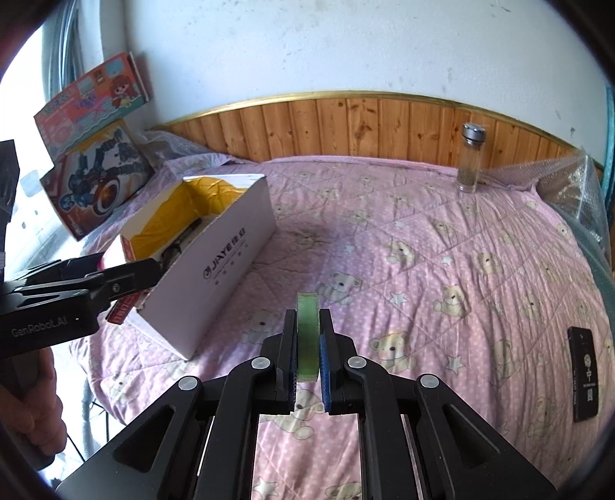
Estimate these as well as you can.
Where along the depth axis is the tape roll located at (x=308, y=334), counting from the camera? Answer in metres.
It's roughly 0.100 m from the lens.

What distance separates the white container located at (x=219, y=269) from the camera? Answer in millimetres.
Approximately 322 mm.

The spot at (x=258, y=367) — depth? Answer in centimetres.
The spot at (x=258, y=367) sits about 7.1 cm away.

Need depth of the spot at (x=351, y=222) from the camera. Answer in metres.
Its depth is about 0.463 m.

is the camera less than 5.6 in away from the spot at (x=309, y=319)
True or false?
True.

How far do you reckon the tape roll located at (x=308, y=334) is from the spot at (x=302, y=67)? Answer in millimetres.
I get 732 mm.

